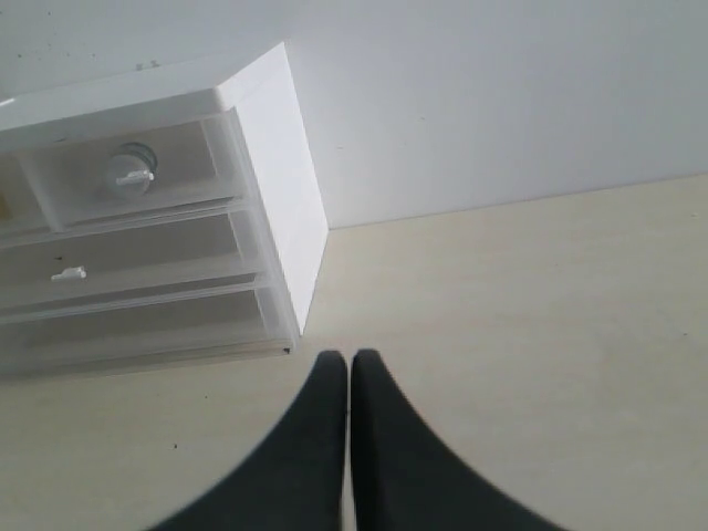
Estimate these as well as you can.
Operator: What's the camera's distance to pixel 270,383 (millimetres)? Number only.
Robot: 466
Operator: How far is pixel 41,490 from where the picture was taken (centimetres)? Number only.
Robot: 40.9
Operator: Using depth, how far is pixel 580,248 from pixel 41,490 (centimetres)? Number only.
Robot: 51.8
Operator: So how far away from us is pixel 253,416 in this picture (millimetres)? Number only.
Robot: 433
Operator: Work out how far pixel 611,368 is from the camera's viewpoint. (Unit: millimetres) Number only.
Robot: 399
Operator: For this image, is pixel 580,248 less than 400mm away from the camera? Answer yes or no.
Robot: No
